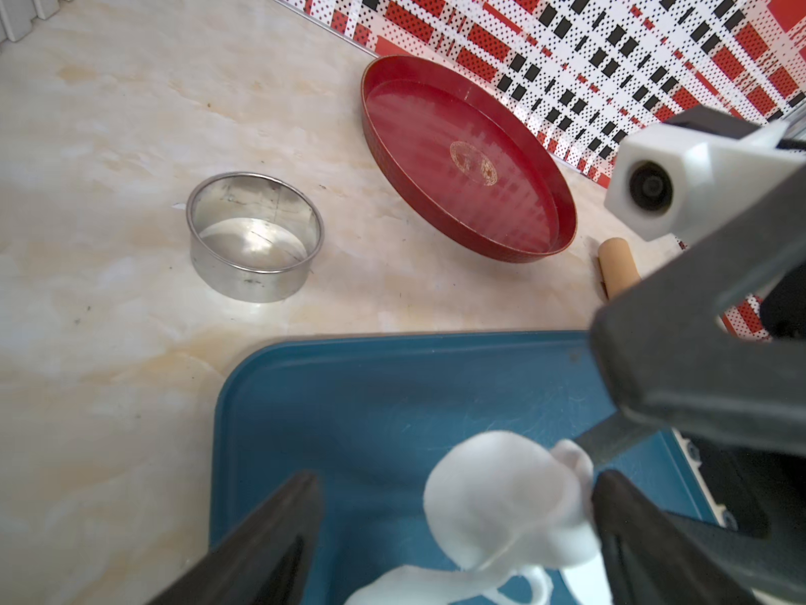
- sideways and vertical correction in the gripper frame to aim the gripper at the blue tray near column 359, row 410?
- left 5.6 cm; down 5.8 cm
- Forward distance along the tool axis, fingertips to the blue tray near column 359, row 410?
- approximately 8.9 cm
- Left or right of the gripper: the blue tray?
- left
